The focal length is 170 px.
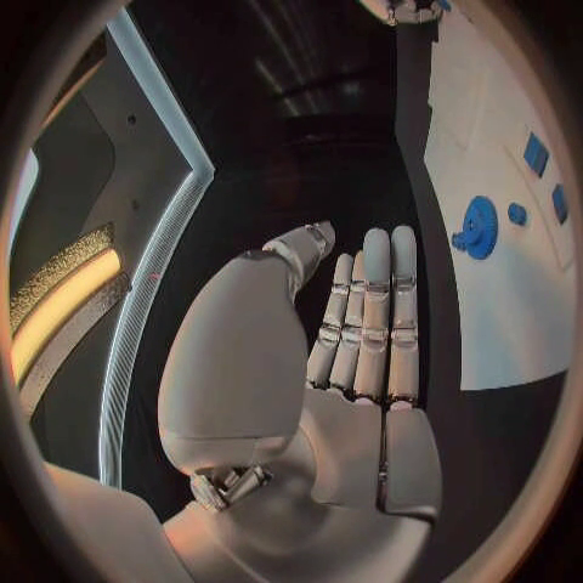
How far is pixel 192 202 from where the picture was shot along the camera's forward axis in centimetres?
125.0

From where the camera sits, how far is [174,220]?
3.753 ft

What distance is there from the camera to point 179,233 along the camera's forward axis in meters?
1.186

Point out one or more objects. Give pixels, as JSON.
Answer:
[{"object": "blue disc", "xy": [476, 226]}]
